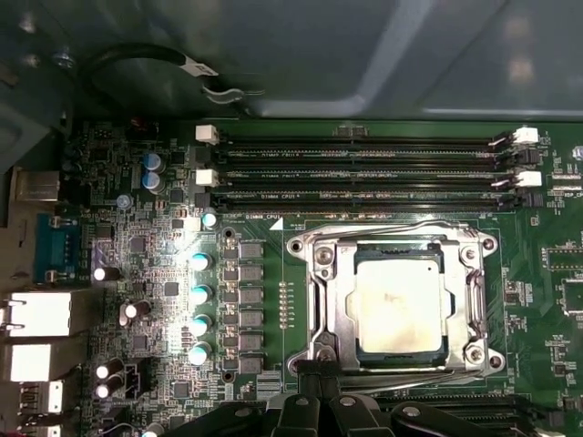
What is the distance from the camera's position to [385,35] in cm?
12.1

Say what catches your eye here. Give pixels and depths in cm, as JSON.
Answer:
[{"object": "green motherboard", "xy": [137, 273], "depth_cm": 16.9}, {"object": "cpu cover", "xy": [334, 296], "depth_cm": 16.5}]

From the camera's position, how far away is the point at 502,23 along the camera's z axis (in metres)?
0.110

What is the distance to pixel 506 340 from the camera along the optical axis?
172 mm

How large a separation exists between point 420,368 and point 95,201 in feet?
0.563

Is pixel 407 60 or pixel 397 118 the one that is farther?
pixel 397 118

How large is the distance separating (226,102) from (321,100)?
0.145 ft

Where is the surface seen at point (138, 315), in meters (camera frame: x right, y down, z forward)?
(-0.068, 0.041, 0.158)

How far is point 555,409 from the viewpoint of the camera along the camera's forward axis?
15.3cm

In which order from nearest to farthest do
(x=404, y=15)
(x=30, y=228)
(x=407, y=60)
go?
(x=404, y=15) < (x=407, y=60) < (x=30, y=228)

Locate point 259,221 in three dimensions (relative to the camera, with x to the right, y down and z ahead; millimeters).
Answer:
(-15, -1, 173)

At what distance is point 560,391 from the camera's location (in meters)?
0.171

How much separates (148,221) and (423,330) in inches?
5.43

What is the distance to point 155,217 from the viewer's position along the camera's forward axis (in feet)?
0.563

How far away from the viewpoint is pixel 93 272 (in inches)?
6.57

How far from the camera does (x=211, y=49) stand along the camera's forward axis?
129 millimetres

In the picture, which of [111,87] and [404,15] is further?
[111,87]
